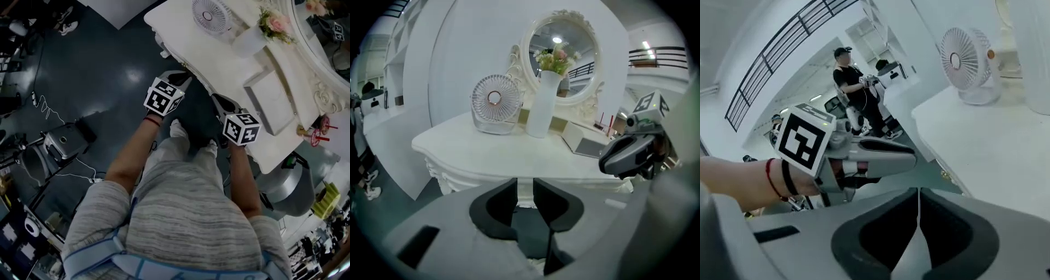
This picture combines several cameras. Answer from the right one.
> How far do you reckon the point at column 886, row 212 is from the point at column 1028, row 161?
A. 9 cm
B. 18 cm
B
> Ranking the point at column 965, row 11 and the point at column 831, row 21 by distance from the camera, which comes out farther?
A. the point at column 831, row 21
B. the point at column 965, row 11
A
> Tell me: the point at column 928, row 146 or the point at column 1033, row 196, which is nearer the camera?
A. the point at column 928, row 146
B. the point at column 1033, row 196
B
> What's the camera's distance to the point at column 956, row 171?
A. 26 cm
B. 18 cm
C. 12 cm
B
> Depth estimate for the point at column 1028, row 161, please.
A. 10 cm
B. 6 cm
A
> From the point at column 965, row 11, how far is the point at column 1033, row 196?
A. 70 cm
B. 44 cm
A
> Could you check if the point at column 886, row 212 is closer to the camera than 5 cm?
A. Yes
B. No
B
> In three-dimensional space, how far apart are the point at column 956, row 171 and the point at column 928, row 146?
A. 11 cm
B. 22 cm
A
